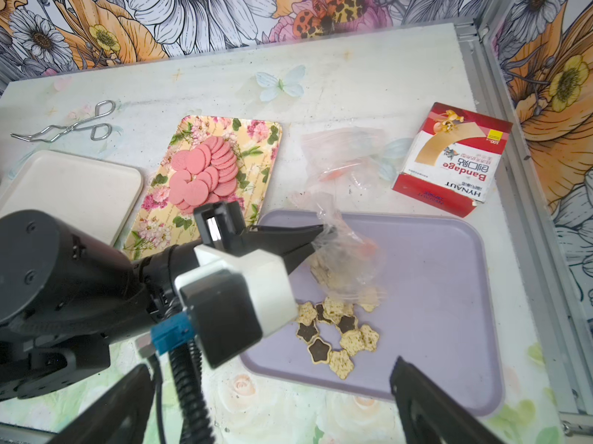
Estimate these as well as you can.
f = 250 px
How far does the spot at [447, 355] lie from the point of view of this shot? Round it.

0.31 metres

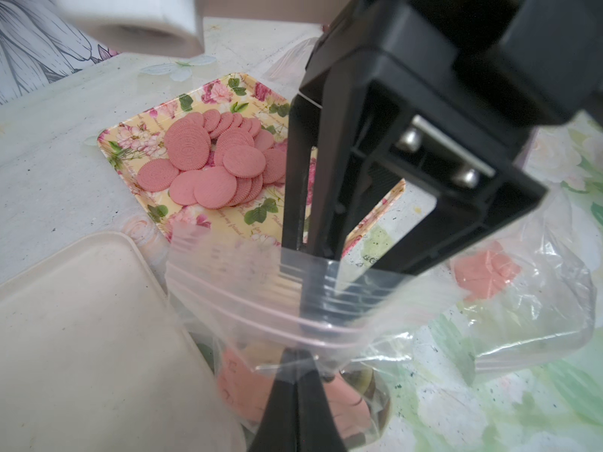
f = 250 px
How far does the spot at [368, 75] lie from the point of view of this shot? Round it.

0.06 metres

